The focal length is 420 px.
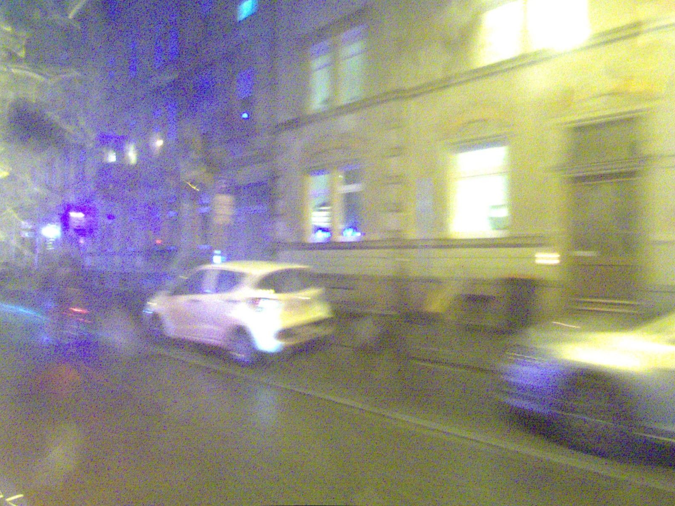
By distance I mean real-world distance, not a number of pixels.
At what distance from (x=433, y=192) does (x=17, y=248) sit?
1244 inches

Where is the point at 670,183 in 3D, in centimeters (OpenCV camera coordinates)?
(522, -107, 691)

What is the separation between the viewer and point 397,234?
9.65 metres

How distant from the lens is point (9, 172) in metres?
30.3

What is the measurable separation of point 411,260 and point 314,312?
11.9 ft

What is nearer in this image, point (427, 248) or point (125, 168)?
point (427, 248)

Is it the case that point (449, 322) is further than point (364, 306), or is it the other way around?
point (364, 306)

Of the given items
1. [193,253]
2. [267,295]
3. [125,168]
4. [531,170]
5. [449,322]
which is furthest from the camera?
[125,168]

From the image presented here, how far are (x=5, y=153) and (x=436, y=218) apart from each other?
1417 inches

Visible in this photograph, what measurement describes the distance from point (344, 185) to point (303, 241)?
1.92 metres

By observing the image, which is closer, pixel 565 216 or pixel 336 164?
pixel 565 216

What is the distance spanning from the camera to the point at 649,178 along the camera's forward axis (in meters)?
7.13

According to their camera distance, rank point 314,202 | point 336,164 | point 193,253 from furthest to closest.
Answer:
point 193,253
point 314,202
point 336,164

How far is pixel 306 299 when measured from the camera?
21.2 feet

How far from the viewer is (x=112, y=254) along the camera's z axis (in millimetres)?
18936

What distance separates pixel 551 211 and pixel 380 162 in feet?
12.4

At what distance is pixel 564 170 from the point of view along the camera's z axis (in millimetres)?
7788

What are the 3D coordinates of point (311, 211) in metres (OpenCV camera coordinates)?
(-0.74, -1.10, 11.66)

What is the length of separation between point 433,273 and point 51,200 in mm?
24457

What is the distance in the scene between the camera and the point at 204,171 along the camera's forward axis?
14020mm

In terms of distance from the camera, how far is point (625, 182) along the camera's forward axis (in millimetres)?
7423

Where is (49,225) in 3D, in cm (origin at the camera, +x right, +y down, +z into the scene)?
(-1795, -166, 2530)

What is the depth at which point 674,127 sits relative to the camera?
6.84 metres
